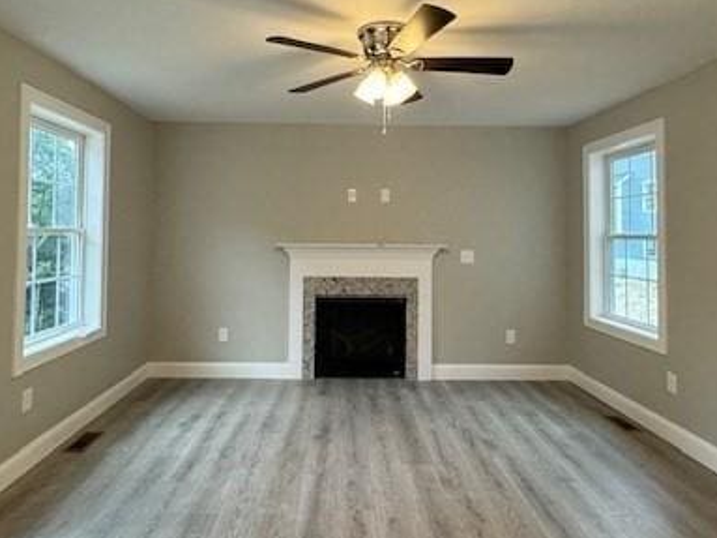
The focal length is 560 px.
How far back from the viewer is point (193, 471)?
10.5 ft

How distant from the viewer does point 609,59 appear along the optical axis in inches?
126

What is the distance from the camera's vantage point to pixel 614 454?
141 inches

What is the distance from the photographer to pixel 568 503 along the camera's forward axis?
2.94 metres

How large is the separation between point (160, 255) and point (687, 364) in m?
4.25

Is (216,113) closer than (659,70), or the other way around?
(659,70)

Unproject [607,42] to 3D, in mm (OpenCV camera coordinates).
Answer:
(1309, -1201, 2897)

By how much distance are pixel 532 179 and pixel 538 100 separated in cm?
122

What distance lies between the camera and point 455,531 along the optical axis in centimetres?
263

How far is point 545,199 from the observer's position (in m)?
5.31

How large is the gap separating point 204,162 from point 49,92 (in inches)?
76.0

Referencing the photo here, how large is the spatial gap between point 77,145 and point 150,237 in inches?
51.7

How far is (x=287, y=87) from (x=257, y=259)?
6.17 ft

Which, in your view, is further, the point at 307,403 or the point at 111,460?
the point at 307,403

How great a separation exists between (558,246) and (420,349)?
1.63 meters

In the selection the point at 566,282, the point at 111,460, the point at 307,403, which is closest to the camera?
the point at 111,460

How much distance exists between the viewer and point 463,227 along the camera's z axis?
17.4ft

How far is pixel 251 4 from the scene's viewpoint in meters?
2.37

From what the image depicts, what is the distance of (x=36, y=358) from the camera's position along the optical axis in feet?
10.7

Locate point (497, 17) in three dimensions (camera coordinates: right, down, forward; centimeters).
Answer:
(64, -118, 254)

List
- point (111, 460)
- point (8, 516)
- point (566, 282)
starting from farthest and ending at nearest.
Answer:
point (566, 282) > point (111, 460) > point (8, 516)

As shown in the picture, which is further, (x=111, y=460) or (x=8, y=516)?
(x=111, y=460)

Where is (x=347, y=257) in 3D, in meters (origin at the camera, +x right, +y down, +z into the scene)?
(-0.11, -0.12, 5.21)
